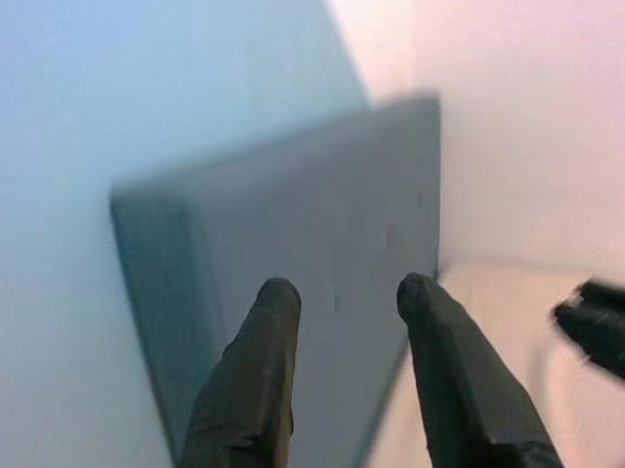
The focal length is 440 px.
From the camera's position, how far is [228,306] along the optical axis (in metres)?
0.354

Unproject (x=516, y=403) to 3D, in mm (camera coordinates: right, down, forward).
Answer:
(32, 27, 69)

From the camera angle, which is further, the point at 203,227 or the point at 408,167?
the point at 408,167

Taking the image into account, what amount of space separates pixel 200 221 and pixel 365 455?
1.645 feet

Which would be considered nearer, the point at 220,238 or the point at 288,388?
the point at 288,388

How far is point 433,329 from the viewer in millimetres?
82

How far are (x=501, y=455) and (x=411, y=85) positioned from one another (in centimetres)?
107.9

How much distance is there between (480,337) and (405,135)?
0.786 meters

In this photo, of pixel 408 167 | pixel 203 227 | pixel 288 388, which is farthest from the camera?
pixel 408 167

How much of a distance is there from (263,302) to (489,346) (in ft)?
0.148

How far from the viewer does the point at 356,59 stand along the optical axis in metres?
0.772

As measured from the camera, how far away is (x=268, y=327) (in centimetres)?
8.1

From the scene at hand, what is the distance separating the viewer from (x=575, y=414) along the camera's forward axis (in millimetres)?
671

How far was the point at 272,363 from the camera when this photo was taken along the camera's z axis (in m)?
0.073

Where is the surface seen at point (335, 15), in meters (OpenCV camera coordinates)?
(0.037, -0.353, 0.696)

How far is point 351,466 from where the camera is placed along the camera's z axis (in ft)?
1.986

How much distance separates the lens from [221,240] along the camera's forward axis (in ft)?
1.118

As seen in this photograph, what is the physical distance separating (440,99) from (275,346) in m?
1.086

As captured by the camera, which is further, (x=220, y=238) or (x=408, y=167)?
(x=408, y=167)

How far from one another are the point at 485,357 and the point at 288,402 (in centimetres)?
3.4

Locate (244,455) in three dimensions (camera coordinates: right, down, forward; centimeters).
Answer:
(-1.1, 3.5, 7.0)

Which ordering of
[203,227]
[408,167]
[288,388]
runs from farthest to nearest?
[408,167], [203,227], [288,388]

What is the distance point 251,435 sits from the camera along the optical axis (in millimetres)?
69
